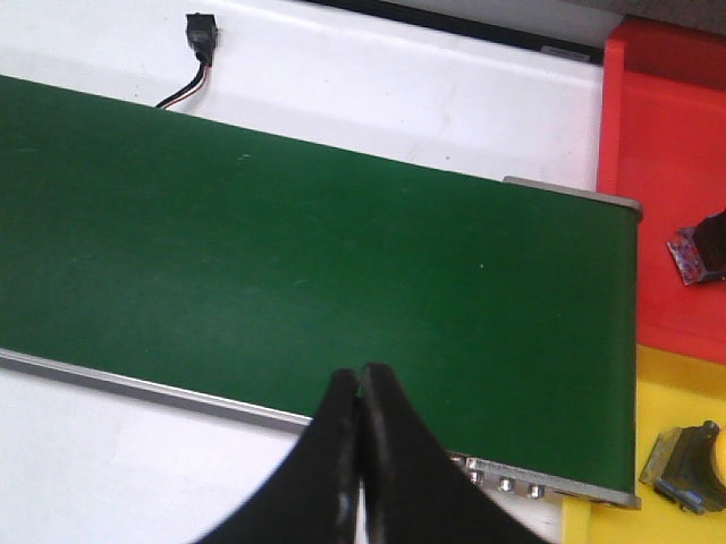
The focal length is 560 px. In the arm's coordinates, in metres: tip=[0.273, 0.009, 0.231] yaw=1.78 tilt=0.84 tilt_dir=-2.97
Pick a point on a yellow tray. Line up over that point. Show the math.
Yellow tray: pixel (682, 390)
Spot straight below the gripper: (359, 487)
Error right in the image ~ 0.196 m
Error up in the image ~ 0.060 m
Image right, in the arm's axes = (cos(yaw), sin(yaw)) = (cos(1.78), sin(1.78)) = (-0.208, 0.978)
Image up, in the arm's axes = (-sin(yaw), cos(yaw)) = (-0.978, -0.208)
Move = error right * image right + error up * image up = 0.196 * (-0.208, 0.978) + 0.060 * (-0.978, -0.208) = (-0.099, 0.179) m
Goal = tip + move = (0.273, 0.009) + (-0.099, 0.179) = (0.174, 0.188) m
Distance to move = sqrt((-0.099)**2 + 0.179**2) = 0.205 m
Lined up before the move (within 0.02 m)? 0.205 >= 0.02, so no
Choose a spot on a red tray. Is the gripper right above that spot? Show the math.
Red tray: pixel (664, 95)
Spot straight below the gripper: (359, 487)
Error right in the image ~ 0.238 m
Error up in the image ~ 0.283 m
Image right, in the arm's axes = (cos(yaw), sin(yaw)) = (cos(1.78), sin(1.78)) = (-0.208, 0.978)
Image up, in the arm's axes = (-sin(yaw), cos(yaw)) = (-0.978, -0.208)
Move = error right * image right + error up * image up = 0.238 * (-0.208, 0.978) + 0.283 * (-0.978, -0.208) = (-0.326, 0.174) m
Goal = tip + move = (0.273, 0.009) + (-0.326, 0.174) = (-0.053, 0.183) m
Distance to move = sqrt((-0.326)**2 + 0.174**2) = 0.370 m
Lined up (within 0.02 m)? 0.370 >= 0.02, so no
